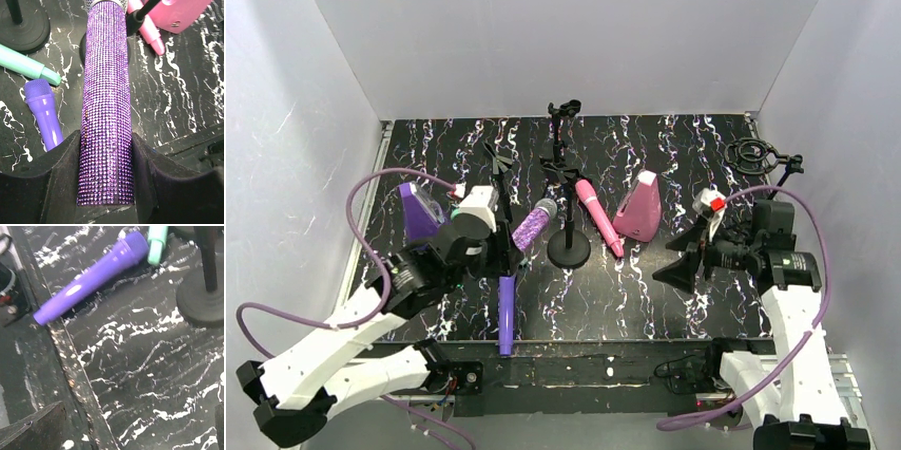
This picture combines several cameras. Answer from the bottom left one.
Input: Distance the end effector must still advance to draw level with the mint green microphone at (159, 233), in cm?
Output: 38.1 cm
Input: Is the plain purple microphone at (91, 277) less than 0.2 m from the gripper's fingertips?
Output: Nope
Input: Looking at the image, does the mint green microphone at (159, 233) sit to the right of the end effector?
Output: Yep
